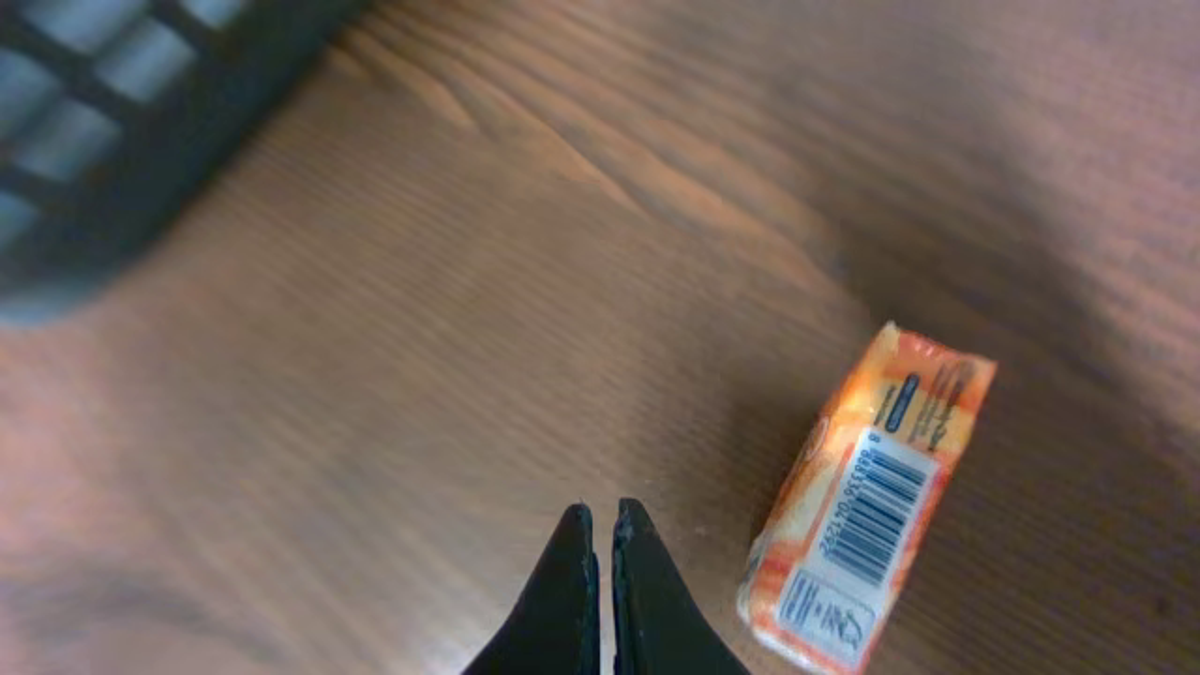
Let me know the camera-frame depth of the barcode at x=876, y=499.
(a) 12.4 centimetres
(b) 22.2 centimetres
(a) 12.4 centimetres
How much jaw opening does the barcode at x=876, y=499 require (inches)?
0.6 inches
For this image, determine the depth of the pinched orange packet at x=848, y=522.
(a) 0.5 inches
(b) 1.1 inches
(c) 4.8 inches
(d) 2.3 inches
(c) 4.8 inches
